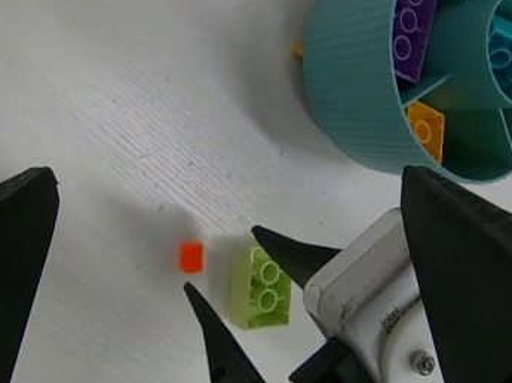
(1) Suppose the robot picks up the lime brick near (266, 288), then the purple brick near (414, 20). Which way does its hand move between the picks, left or right?
Solution: Right
(2) Would nudging the camera rightward bring the purple brick near (414, 20) closer to the middle of the view?
Solution: Yes
